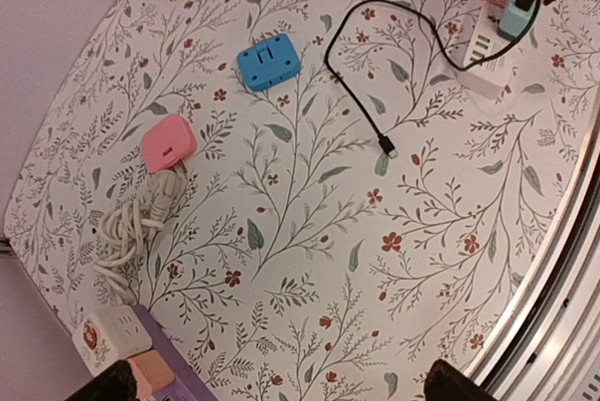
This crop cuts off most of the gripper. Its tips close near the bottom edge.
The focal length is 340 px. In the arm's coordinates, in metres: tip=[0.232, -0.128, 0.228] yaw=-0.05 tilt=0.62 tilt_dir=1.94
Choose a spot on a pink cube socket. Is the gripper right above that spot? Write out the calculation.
Pink cube socket: at (168, 143)
Where the gripper would land: (346, 295)
Gap right in the image ≈ -0.197 m
Gap up in the image ≈ 0.161 m
Image right, in the arm's axes = (cos(yaw), sin(yaw)) = (cos(-0.05), sin(-0.05)) = (0.999, -0.050)
Image up, in the arm's axes = (-sin(yaw), cos(yaw)) = (0.050, 0.999)
Move = gap right × image right + gap up × image up = -0.197 × (0.999, -0.050) + 0.161 × (0.050, 0.999) = (-0.189, 0.171) m
Target = tip + move = (0.232, -0.128) + (-0.189, 0.171) = (0.043, 0.043) m
Distance to move = √((-0.189)² + 0.171²) = 0.255 m
Lined up (within 0.02 m)? 0.255 ≥ 0.02, so no
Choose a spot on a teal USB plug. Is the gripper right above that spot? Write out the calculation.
Teal USB plug: at (519, 7)
Where the gripper would land: (346, 295)
Gap right in the image ≈ 0.178 m
Gap up in the image ≈ 0.248 m
Image right, in the arm's axes = (cos(yaw), sin(yaw)) = (cos(-0.05), sin(-0.05)) = (0.999, -0.050)
Image up, in the arm's axes = (-sin(yaw), cos(yaw)) = (0.050, 0.999)
Move = gap right × image right + gap up × image up = 0.178 × (0.999, -0.050) + 0.248 × (0.050, 0.999) = (0.190, 0.239) m
Target = tip + move = (0.232, -0.128) + (0.190, 0.239) = (0.422, 0.111) m
Distance to move = √(0.190² + 0.239²) = 0.305 m
Lined up (within 0.02 m)? 0.305 ≥ 0.02, so no
